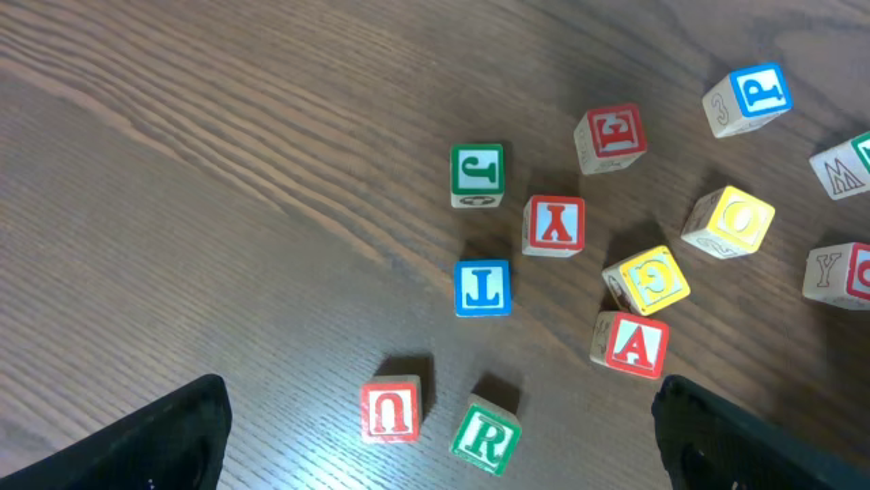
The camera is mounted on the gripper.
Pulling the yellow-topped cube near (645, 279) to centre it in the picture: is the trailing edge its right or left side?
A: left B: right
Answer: B
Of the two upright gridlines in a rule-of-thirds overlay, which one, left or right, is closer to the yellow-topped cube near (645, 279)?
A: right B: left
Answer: A
